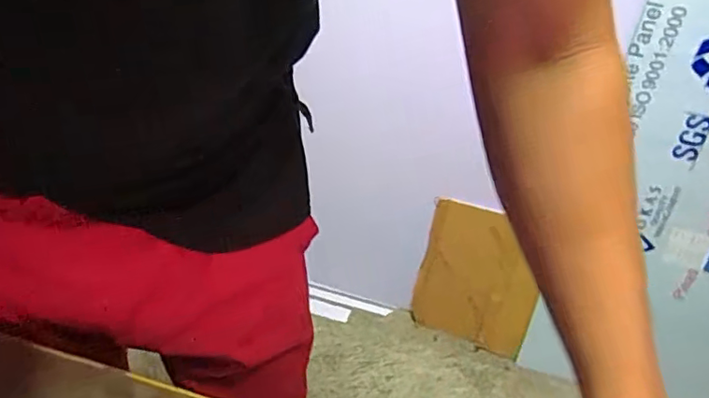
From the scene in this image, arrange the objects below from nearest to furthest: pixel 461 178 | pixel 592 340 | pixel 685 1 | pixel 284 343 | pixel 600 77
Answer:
1. pixel 600 77
2. pixel 592 340
3. pixel 284 343
4. pixel 685 1
5. pixel 461 178

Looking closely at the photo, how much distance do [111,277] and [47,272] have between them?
0.052 metres

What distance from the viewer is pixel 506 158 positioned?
360 mm

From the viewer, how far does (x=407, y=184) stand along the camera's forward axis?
126.4cm

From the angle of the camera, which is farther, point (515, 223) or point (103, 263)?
point (103, 263)

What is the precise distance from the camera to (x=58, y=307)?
498mm

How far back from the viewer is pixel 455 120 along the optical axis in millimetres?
1014

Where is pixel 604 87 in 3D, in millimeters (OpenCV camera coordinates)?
(140, -63, 314)

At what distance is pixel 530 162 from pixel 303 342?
1.145 ft

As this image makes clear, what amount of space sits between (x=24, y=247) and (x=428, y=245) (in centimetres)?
100.6

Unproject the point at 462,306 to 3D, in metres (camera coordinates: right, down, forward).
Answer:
(0.266, 0.266, 1.381)

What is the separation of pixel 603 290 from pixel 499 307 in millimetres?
1042

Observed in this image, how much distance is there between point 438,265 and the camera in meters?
1.382

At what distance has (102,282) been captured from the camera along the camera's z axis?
50.2 centimetres

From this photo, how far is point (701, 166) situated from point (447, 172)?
49.3 cm

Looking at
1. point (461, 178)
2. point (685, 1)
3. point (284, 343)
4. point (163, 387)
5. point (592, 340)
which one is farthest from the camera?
point (461, 178)

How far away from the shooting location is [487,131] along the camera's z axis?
1.212ft

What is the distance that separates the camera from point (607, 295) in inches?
13.29

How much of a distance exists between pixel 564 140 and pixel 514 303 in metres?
1.057

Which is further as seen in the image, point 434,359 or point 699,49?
point 434,359

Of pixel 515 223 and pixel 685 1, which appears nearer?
pixel 515 223

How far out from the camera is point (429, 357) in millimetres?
1368

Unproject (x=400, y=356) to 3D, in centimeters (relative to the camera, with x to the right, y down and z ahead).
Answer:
(11.2, 38.2, 136.2)
